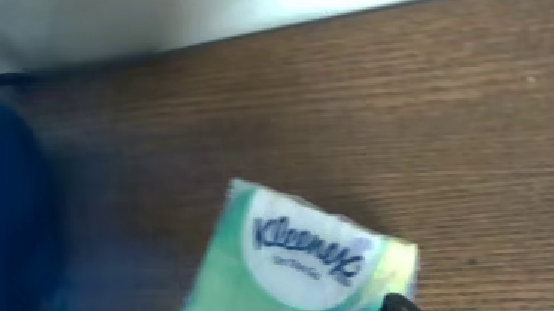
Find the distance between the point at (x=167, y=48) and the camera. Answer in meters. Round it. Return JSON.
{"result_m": 0.18}
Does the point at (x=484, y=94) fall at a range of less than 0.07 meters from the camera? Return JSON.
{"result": false}
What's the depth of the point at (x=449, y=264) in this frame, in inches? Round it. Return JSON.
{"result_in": 6}
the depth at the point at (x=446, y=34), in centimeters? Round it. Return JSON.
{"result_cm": 16}
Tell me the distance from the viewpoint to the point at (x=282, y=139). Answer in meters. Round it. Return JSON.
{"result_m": 0.16}
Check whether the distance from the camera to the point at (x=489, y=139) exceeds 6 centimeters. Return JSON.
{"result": true}
